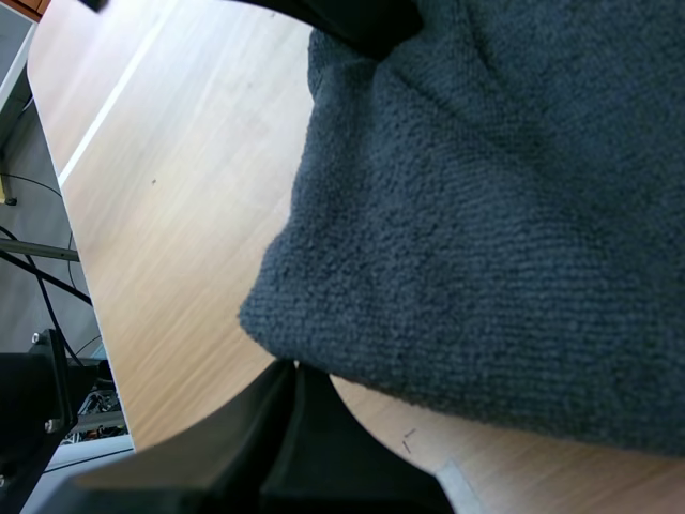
what is distance of the surface at (168, 30) to the camera
A: 11.1 inches
B: 6.7 inches
=> A: 11.1 inches
what is distance of the surface at (350, 312) to the camera
A: 6.6 inches
B: 2.6 inches
C: 4.2 inches
=> C: 4.2 inches
what is distance of the surface at (223, 66) to the camera
A: 14.3 inches
B: 6.2 inches
C: 9.4 inches
=> C: 9.4 inches
what is distance of the surface at (323, 321) to the camera
A: 4.2 inches
B: 8.2 inches
C: 16.2 inches
D: 2.1 inches
=> A: 4.2 inches
